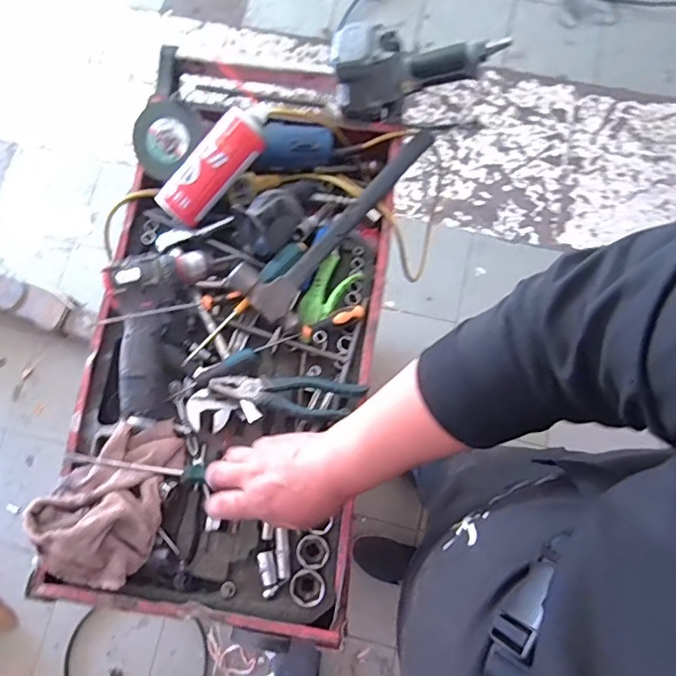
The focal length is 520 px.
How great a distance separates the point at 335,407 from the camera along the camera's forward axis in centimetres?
65.6

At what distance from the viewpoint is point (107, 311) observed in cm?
64.8

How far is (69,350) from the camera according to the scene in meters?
1.435

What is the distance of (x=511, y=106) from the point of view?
180.4 centimetres

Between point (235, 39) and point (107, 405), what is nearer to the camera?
point (107, 405)

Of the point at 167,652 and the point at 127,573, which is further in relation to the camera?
the point at 167,652

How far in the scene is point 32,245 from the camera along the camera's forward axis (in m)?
1.558

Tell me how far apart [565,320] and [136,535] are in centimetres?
49.6

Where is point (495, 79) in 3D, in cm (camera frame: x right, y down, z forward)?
(51.2, -84.8, 182.6)

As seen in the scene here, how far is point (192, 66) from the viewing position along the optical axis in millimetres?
797

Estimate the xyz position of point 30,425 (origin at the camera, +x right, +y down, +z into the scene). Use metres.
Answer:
(-0.879, 0.250, 1.385)

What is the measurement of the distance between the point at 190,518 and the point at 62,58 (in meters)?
1.837

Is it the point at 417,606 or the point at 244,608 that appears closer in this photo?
the point at 417,606

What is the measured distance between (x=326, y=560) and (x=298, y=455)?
0.613ft

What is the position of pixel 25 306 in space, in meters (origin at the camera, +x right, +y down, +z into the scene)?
(-0.887, -0.087, 1.399)

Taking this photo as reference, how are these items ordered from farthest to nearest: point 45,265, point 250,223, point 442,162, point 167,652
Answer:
point 442,162, point 45,265, point 167,652, point 250,223

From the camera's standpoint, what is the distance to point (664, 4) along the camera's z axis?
189.9cm

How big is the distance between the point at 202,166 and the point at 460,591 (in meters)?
0.577

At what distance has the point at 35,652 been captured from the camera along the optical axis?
1.290 metres

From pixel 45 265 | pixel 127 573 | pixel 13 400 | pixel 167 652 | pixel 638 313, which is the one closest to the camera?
pixel 638 313

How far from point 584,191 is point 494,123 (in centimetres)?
35.7

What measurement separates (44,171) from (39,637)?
1.405 m

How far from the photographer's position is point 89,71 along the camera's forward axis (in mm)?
1780
